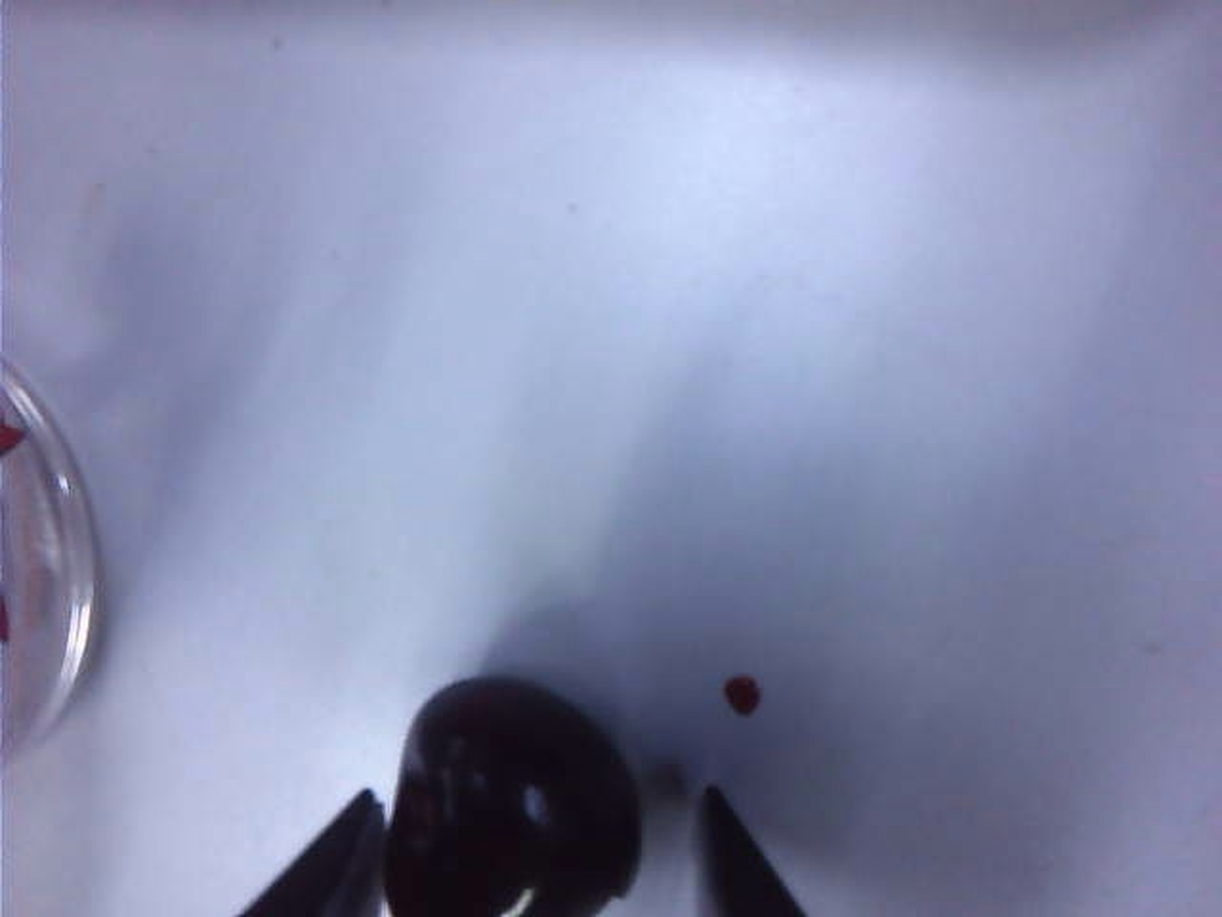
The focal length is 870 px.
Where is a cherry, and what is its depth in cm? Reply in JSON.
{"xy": [516, 820], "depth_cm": 9.1}
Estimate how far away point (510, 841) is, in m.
0.090
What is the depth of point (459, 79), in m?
0.110
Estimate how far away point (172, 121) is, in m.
0.118
